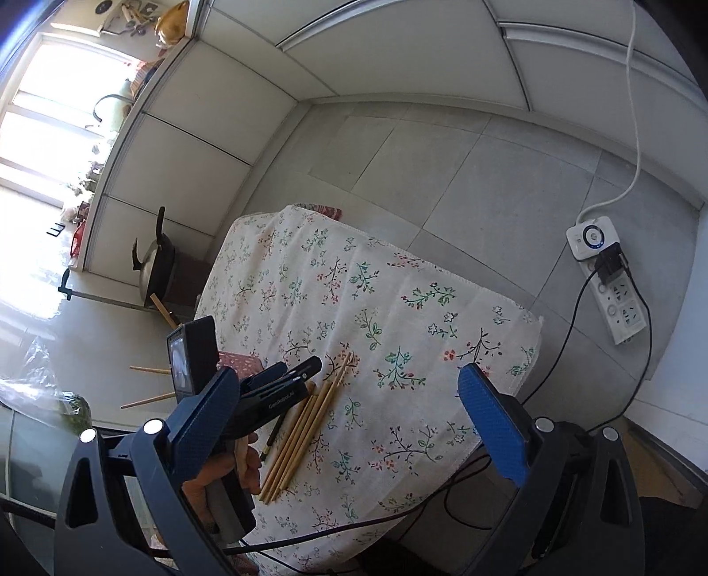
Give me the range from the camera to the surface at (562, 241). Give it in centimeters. 38.1
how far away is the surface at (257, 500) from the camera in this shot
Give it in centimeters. 34.9
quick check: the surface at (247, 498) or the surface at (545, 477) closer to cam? surface at (545, 477)
